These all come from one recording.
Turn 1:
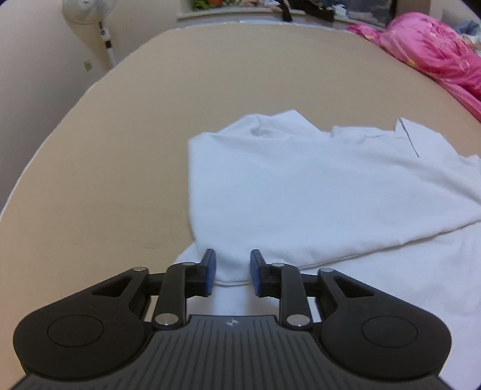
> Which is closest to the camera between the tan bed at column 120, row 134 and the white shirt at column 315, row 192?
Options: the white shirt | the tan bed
the white shirt
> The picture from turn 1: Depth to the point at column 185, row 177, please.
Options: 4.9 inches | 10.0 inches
10.0 inches
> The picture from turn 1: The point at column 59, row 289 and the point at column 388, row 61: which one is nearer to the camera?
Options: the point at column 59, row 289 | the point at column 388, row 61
the point at column 59, row 289
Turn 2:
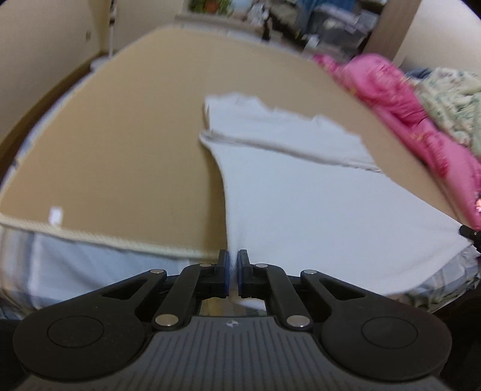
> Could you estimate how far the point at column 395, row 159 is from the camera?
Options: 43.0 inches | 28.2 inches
28.2 inches
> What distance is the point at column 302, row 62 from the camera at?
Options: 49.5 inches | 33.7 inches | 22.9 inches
49.5 inches
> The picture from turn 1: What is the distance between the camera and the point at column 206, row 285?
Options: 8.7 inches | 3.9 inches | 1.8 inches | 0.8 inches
3.9 inches
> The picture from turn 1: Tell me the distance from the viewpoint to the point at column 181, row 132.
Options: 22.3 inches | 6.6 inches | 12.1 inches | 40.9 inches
12.1 inches
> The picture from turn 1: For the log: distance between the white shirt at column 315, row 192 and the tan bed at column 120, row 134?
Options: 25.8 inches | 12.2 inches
12.2 inches
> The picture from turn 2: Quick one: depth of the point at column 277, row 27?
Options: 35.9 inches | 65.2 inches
65.2 inches
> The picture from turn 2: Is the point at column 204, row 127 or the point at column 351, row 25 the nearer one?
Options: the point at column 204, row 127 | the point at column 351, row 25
the point at column 204, row 127
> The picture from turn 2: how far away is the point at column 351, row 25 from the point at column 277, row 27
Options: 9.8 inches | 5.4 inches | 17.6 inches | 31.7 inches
31.7 inches
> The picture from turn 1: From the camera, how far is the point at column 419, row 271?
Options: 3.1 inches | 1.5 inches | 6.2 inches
6.2 inches
